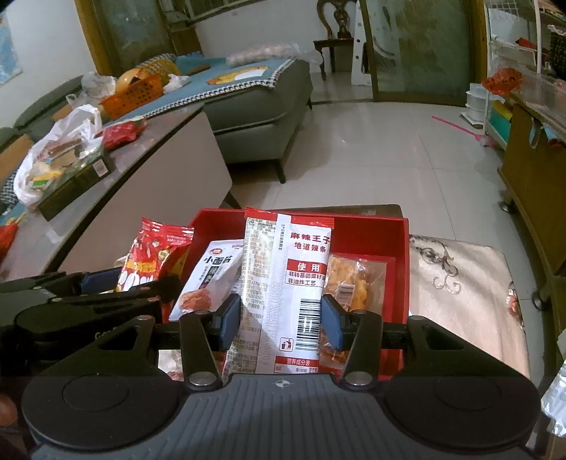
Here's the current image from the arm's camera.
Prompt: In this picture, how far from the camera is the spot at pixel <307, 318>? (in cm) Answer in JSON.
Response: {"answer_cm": 13.6}

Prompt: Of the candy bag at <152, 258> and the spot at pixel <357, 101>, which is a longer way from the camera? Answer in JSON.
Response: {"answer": "spot at pixel <357, 101>"}

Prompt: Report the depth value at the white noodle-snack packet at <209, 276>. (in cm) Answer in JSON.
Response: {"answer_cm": 30.7}

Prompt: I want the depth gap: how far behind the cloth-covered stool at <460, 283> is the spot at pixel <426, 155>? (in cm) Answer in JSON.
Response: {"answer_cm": 66.3}

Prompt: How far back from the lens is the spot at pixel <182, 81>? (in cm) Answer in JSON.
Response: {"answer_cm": 94.3}

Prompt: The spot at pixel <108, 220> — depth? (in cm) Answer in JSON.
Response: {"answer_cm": 39.5}

